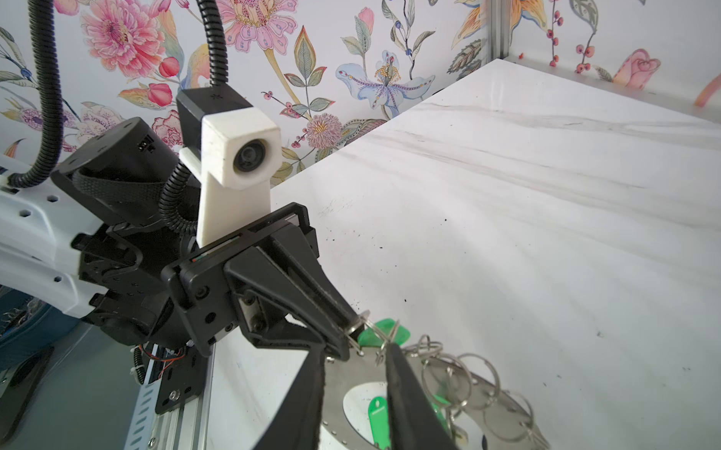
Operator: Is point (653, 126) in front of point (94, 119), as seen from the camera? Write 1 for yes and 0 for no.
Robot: 1
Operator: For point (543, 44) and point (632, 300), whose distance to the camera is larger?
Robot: point (543, 44)
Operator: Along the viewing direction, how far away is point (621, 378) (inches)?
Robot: 8.7
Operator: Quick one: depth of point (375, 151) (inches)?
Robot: 20.9
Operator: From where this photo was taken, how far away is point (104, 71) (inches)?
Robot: 16.9
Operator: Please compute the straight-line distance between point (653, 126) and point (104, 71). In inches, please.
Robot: 33.4
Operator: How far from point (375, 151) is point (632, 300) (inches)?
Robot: 16.3
